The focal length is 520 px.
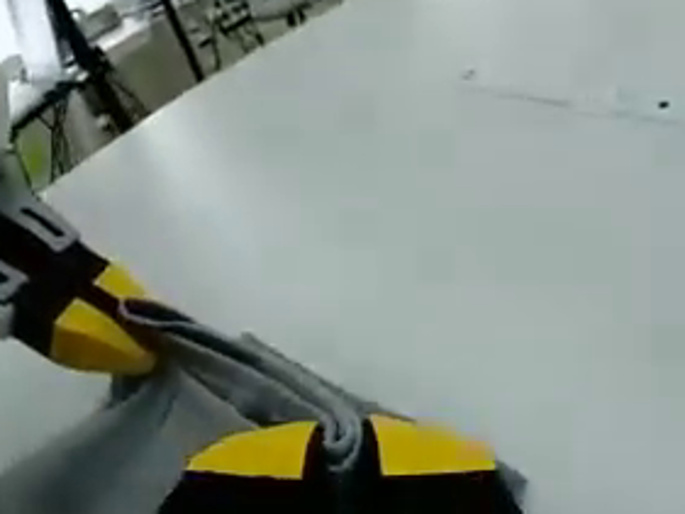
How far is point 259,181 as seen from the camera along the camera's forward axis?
1.512ft

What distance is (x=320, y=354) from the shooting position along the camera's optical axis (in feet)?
0.928

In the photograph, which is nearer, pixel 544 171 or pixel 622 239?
pixel 622 239

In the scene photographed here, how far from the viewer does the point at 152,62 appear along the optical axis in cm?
230.0

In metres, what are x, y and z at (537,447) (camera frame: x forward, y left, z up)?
(0.197, -0.082, -0.082)

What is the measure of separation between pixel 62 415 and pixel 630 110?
471mm

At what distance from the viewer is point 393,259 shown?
319 millimetres

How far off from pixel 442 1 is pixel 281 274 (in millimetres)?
567

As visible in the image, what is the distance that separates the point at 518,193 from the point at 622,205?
71mm

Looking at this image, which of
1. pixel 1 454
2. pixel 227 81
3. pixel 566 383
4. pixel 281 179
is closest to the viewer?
pixel 566 383

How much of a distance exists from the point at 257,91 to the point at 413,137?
322 mm

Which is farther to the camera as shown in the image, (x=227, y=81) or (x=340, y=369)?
(x=227, y=81)

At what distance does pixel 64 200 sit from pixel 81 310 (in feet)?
1.670

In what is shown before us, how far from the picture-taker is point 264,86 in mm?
667

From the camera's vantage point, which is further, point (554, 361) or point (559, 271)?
point (559, 271)

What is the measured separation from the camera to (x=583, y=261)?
261 millimetres

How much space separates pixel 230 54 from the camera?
2865 millimetres

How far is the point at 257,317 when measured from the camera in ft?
1.058

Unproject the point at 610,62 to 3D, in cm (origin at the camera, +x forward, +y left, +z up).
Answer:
(40.3, -24.9, 17.1)

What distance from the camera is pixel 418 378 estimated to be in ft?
0.814

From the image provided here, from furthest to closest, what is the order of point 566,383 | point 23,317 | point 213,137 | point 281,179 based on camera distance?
point 213,137, point 281,179, point 566,383, point 23,317

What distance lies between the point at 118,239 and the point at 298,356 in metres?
0.282

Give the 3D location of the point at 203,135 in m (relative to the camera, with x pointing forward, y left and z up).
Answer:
(0.611, 0.173, 0.149)
